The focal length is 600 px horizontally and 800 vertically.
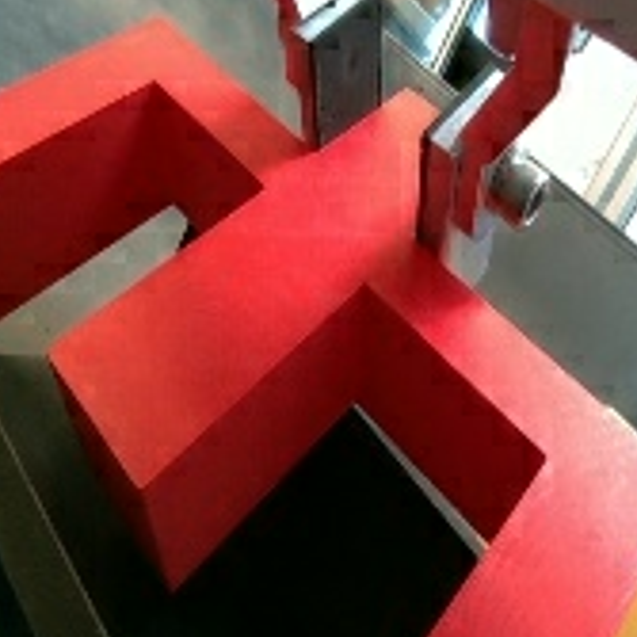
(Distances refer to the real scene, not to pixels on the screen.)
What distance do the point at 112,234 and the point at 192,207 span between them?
0.074ft

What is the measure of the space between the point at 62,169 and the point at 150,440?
0.071m

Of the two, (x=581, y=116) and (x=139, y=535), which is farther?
(x=581, y=116)

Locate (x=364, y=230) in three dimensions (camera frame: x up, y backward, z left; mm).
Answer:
(14, -127, -10)

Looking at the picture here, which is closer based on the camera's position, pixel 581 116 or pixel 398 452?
pixel 398 452

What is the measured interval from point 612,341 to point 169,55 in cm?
45.0

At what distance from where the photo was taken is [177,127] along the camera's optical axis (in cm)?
15.3

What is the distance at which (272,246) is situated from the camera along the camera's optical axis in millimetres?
124

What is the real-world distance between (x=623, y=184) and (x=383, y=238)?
535 millimetres

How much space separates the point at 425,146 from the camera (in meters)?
0.112

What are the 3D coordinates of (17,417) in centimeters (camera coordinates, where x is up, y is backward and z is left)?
(-1.7, -14.2, 7.0)

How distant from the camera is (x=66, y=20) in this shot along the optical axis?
1.014 ft

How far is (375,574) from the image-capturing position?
136 millimetres

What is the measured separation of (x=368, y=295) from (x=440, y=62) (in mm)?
2777

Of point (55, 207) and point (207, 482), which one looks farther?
point (55, 207)

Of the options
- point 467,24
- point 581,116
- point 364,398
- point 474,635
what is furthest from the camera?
point 467,24

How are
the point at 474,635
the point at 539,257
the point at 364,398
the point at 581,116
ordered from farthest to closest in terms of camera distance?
the point at 581,116, the point at 539,257, the point at 364,398, the point at 474,635

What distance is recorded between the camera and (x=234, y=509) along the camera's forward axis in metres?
0.117

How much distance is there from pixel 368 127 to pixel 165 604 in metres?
0.094

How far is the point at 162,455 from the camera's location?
3.84 inches

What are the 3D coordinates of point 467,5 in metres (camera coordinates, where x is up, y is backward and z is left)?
(1.046, -2.650, -0.666)

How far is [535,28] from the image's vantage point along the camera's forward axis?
92 millimetres

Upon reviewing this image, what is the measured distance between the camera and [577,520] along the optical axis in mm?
92
